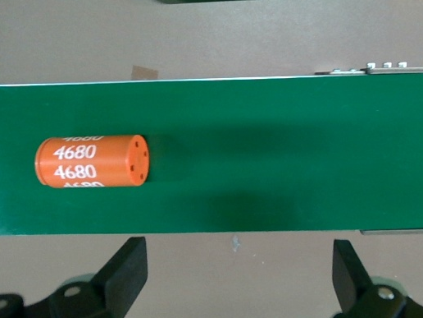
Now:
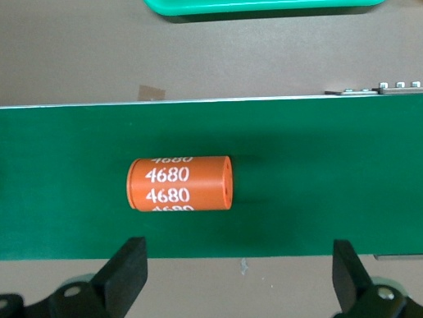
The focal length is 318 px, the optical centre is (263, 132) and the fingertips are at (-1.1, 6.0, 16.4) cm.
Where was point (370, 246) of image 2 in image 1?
[355, 222]
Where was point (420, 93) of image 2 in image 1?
[405, 73]
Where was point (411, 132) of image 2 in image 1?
[397, 111]
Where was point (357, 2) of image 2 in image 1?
out of view
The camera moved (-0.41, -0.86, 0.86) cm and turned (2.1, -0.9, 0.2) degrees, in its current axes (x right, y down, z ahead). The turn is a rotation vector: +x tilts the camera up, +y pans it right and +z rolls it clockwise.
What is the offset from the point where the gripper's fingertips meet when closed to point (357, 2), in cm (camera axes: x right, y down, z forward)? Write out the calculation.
Match in image 1: out of view, so can't triangulate
Depth by eye ≈ 30.3 cm
Right of the camera = (x - centre x) × depth / focal length = (357 - 263) × 30.3 / 318 = 9.0 cm
Down from the camera = (y - centre y) × depth / focal length = (2 - 132) × 30.3 / 318 = -12.4 cm
From the fingertips = (right, down, depth) - fingertips = (9.0, -12.4, 30.3) - (-1.1, 6.0, 16.4) = (10.1, -18.4, 13.9) cm
Between the fingers? no
